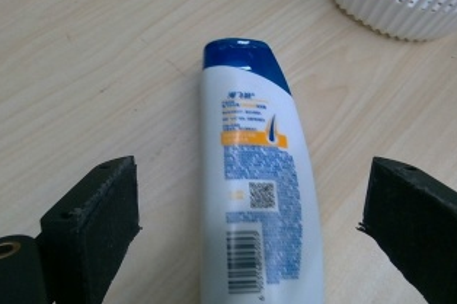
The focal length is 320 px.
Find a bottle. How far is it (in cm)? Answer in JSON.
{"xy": [261, 272], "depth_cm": 13.8}
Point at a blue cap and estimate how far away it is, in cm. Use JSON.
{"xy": [246, 54], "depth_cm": 18.2}
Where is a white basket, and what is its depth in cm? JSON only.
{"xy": [414, 9], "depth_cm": 21.0}
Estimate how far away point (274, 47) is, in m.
0.230
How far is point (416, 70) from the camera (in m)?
0.231
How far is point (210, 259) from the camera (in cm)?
14.4
